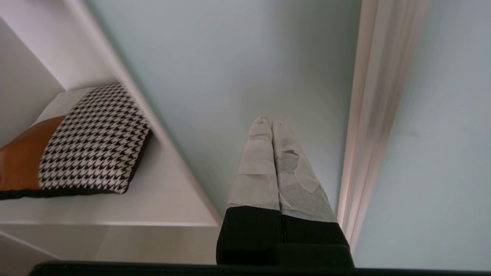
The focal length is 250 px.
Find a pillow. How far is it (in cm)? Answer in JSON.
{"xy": [86, 164], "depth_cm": 55.4}
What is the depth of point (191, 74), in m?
0.18
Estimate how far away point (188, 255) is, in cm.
92.1
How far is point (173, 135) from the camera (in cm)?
23.1
